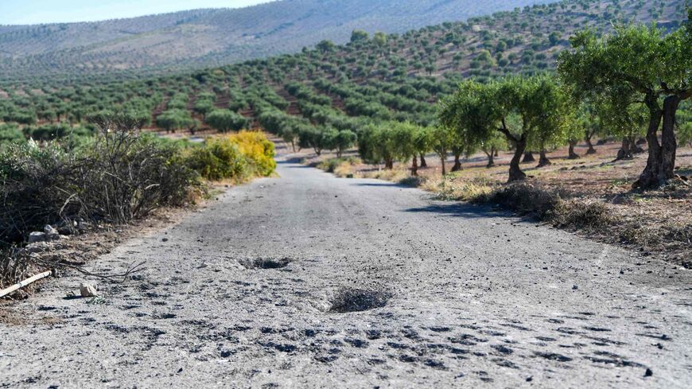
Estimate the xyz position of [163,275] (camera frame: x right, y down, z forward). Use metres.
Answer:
(-2.61, 1.16, 8.44)

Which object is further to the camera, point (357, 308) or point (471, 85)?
point (471, 85)

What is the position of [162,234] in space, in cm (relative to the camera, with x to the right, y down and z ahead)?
(-385, 84, 1241)

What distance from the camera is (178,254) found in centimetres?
1004

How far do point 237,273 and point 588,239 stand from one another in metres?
5.99

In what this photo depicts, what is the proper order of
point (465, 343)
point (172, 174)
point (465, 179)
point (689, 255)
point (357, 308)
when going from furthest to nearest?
point (465, 179)
point (172, 174)
point (689, 255)
point (357, 308)
point (465, 343)

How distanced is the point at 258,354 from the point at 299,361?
1.39ft

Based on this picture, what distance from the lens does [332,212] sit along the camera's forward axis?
16.1 metres

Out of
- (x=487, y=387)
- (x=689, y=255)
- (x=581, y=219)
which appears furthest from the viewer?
(x=581, y=219)

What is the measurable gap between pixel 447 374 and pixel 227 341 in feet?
7.00

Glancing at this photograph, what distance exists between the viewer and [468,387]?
4.28 meters

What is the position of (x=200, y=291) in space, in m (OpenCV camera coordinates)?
(-1.85, 1.23, 7.49)

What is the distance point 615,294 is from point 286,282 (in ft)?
13.2

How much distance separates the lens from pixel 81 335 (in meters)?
5.87

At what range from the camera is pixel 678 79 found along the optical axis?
17.0 meters

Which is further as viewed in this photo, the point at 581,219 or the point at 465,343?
the point at 581,219

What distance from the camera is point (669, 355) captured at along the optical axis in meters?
4.68

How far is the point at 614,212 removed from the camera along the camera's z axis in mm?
11445

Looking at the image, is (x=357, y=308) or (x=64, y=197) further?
(x=64, y=197)

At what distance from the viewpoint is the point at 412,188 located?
91.6 ft

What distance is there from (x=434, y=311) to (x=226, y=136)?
1037 inches

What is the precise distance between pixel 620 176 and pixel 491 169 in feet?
72.6

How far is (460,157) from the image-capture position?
64062 mm
